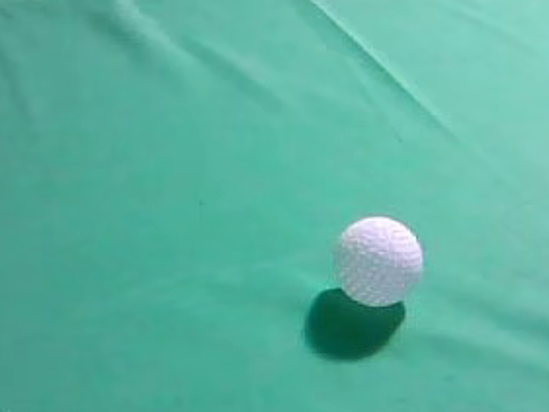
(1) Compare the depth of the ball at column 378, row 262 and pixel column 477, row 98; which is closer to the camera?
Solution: the ball at column 378, row 262
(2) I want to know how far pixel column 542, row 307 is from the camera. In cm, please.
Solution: 43.1 cm
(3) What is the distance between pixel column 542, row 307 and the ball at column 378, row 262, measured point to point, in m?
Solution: 0.083 m
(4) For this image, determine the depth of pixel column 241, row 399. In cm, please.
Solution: 38.6 cm
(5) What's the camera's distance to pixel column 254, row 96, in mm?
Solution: 590 mm
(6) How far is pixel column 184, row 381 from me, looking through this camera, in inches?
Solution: 15.5 in
